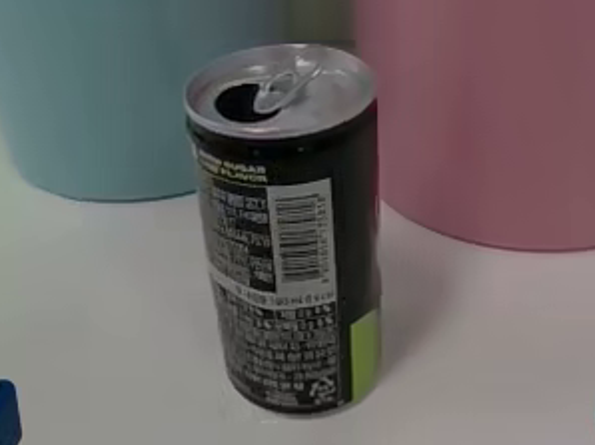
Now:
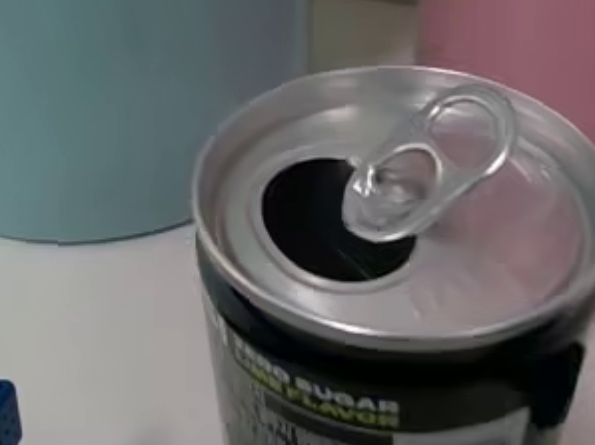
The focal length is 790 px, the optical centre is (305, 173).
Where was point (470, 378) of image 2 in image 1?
[295, 156]
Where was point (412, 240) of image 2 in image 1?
[279, 109]
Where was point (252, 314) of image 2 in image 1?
[205, 131]
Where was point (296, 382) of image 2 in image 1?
[224, 163]
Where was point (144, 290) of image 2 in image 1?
[169, 227]
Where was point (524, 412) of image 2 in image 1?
[328, 180]
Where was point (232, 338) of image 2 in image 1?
[198, 148]
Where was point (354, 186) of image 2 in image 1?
[259, 94]
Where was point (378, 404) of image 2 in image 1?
[256, 168]
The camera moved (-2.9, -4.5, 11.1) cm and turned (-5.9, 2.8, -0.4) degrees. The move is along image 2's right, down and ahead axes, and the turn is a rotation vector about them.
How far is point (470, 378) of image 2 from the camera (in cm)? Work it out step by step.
Same point in image 1: (295, 156)
Lens distortion: small
Without the rotation = (295, 156) rotated by (5.9, -2.8, 0.4) degrees = (256, 74)
Disparity in y = 74 − 378 = -304 px
Pixels from centre = 74 − 173 = -99 px
Depth = (focal length × move down − pixels from centre × move ahead) / disparity = (790 × (-4.5) − (-99) × 11.1) / (-304) = (-3555 − (-1098.9)) / (-304) = -2456.1 / (-304) = 8.1 cm
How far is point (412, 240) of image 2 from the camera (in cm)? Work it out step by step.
Same point in image 1: (279, 109)
Lens distortion: small
Without the rotation = (279, 109) rotated by (5.9, -2.8, 0.4) degrees = (240, 25)
Disparity in y = 25 − 240 = -215 px
Pixels from centre = 25 − 173 = -148 px
Depth = (focal length × move down − pixels from centre × move ahead) / disparity = (790 × (-4.5) − (-148) × 11.1) / (-215) = (-3555 − (-1642.8)) / (-215) = -1912.2 / (-215) = 8.9 cm
